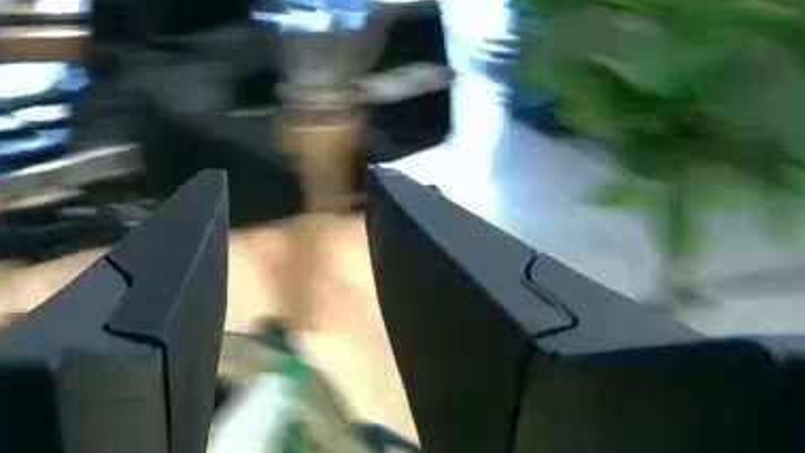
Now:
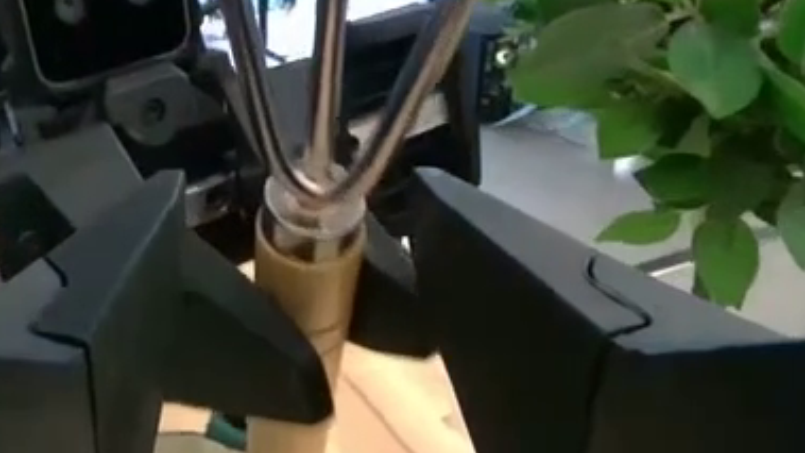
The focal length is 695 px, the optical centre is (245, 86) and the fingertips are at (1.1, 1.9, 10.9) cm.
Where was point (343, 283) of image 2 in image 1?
[337, 146]
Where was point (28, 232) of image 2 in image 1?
[136, 144]
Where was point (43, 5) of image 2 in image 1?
out of view
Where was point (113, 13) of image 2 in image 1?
out of view
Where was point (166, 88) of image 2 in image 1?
[234, 46]
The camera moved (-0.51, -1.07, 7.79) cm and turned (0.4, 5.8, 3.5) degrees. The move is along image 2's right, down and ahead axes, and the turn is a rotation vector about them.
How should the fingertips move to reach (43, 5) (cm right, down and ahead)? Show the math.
Same point in image 1: out of view, so can't triangulate
Depth ≈ 16.5 cm
Right of the camera = (x - centre x) · depth / focal length = (43 - 245) · 16.5 / 695 = -4.8 cm
Down from the camera = (y - centre y) · depth / focal length = (5 - 86) · 16.5 / 695 = -1.9 cm
From the fingertips = (right, down, depth) - fingertips = (-4.8, -1.9, 16.5) - (1.1, 1.9, 10.9) = (-5.9, -3.8, 5.6) cm
Between the fingers? no
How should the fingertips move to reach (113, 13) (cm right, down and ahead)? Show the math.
Same point in image 1: out of view, so can't triangulate
Depth ≈ 17.5 cm
Right of the camera = (x - centre x) · depth / focal length = (113 - 245) · 17.5 / 695 = -3.3 cm
Down from the camera = (y - centre y) · depth / focal length = (13 - 86) · 17.5 / 695 = -1.8 cm
From the fingertips = (right, down, depth) - fingertips = (-3.3, -1.8, 17.5) - (1.1, 1.9, 10.9) = (-4.4, -3.7, 6.6) cm
Between the fingers? no
